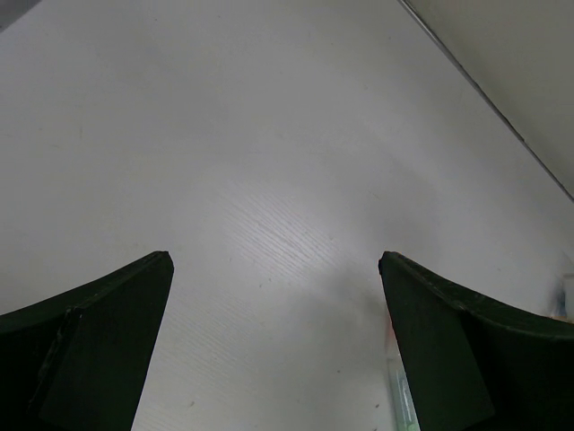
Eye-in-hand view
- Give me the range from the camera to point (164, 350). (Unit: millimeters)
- Close to 323 mm.
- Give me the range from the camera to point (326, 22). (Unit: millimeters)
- Close to 446 mm.
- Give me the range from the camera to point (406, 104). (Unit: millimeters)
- Close to 487 mm.
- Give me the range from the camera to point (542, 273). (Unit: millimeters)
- Close to 572 mm.
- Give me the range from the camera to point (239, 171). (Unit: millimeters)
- Close to 373 mm.
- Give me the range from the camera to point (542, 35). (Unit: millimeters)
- Close to 471 mm.
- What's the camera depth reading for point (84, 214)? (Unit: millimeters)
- The camera is 309 mm from point (84, 214).
